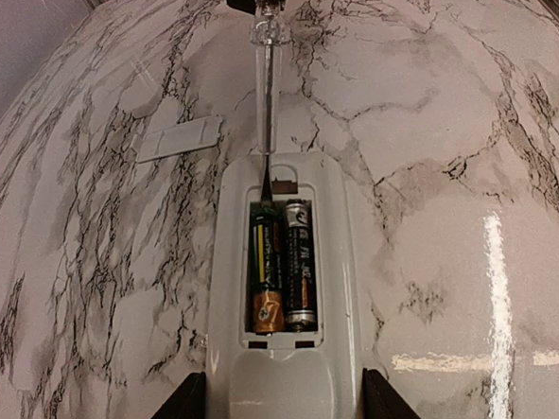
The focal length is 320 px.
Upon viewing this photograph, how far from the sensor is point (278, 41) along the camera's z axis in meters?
0.09

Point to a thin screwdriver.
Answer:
[266,74]

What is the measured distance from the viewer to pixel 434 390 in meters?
0.09

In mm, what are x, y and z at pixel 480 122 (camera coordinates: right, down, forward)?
(98, -43, 132)

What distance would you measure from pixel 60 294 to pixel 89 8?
0.71 m

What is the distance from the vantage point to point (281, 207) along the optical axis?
0.11 meters

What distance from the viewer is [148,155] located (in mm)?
179

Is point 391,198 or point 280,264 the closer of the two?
point 280,264

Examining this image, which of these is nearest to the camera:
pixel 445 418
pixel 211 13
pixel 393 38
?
pixel 445 418

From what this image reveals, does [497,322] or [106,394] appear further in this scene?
[106,394]

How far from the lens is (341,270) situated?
9.7 cm

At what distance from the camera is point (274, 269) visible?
0.10 meters

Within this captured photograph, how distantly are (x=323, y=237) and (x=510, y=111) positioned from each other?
0.12 metres

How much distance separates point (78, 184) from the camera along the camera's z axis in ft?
0.63

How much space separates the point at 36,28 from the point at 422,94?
67.8 centimetres

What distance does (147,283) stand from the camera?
137 mm

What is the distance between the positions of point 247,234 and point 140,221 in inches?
3.19

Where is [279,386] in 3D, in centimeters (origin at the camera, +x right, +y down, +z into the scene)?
(0.0, 4.8, 7.8)
